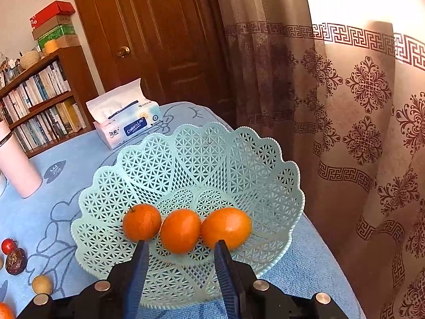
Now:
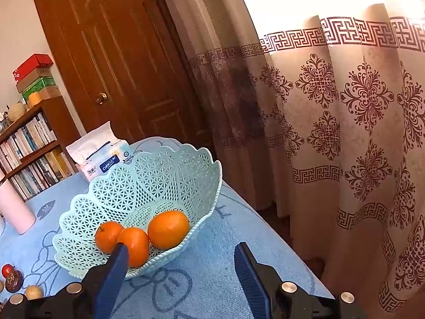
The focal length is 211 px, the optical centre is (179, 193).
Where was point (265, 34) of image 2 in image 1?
[324, 22]
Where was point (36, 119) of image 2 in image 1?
[50, 67]
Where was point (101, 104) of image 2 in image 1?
[122, 58]
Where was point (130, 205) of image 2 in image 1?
[165, 185]
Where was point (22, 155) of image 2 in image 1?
[31, 104]
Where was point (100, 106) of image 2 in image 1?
[121, 59]
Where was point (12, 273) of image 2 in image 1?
[15, 252]
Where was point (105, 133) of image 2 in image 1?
[133, 92]
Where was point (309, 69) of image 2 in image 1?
[361, 70]
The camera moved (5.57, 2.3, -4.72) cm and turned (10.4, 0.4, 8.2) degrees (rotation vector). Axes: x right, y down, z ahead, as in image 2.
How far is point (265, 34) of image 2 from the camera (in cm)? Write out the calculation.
In image 1: (324, 22)
Lens distortion: too large to triangulate
Depth by eye ≈ 38.7 cm
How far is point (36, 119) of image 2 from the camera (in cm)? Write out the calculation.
In image 1: (50, 67)
Lens distortion: too large to triangulate
Depth by eye ≈ 102.9 cm
